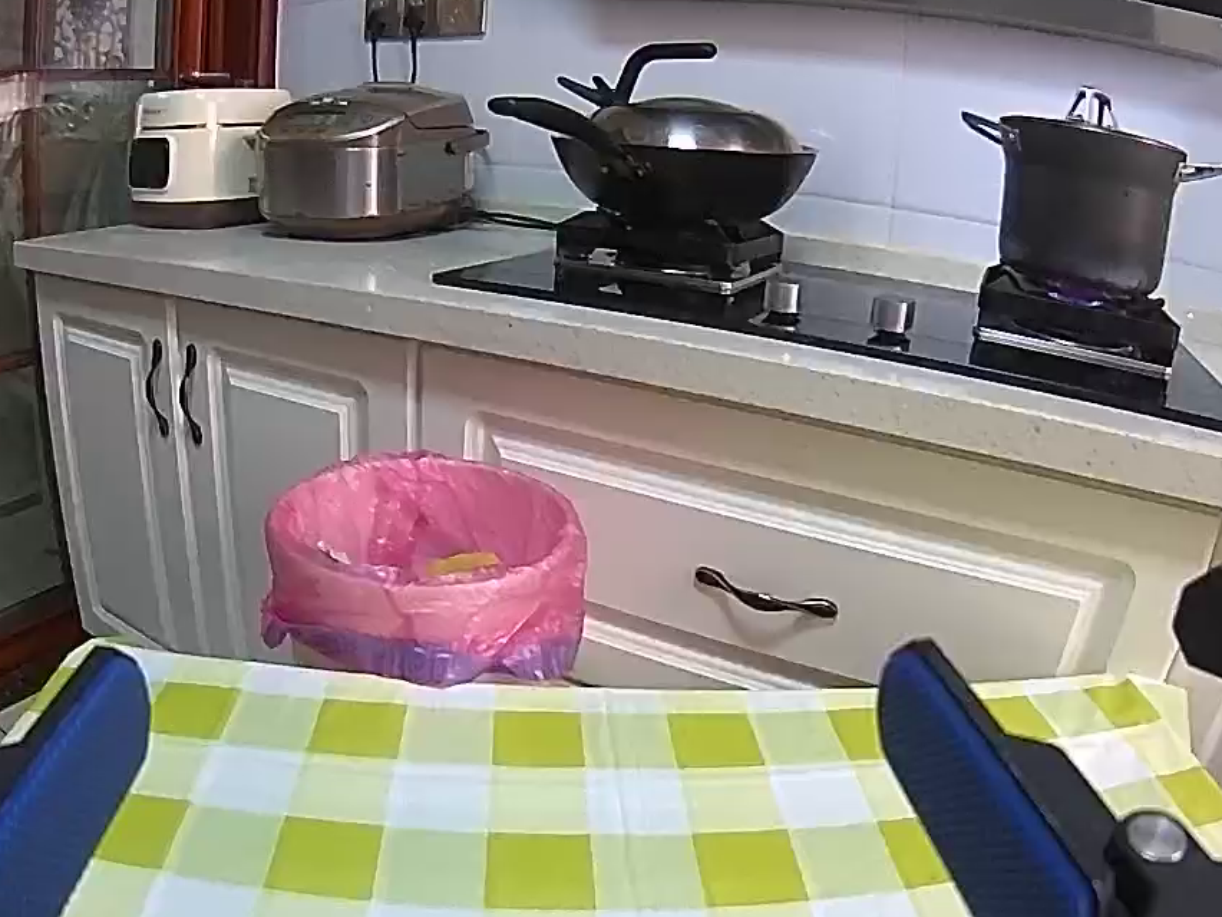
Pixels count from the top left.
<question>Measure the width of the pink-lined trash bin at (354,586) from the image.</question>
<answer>I'd estimate 8.8 in.</answer>
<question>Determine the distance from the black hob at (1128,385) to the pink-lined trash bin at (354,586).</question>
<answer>Just about 25.8 in.</answer>
